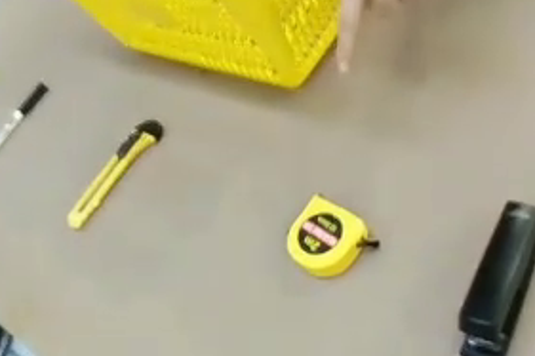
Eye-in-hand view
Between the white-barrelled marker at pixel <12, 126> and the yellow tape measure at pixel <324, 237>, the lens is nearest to the yellow tape measure.
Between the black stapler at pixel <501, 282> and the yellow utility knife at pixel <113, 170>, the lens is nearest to the black stapler.
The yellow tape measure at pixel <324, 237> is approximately 6.3 cm in width.
